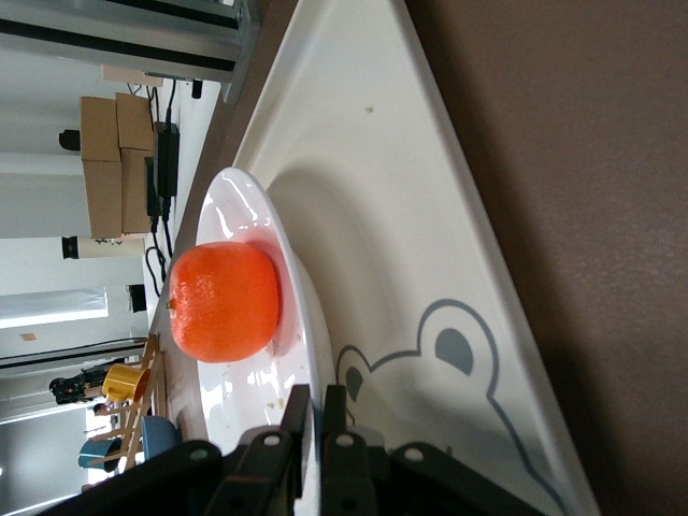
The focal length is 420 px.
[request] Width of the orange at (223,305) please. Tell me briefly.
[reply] About 0.058 metres.
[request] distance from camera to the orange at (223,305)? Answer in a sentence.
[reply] The camera is 0.213 metres from the orange at (223,305).
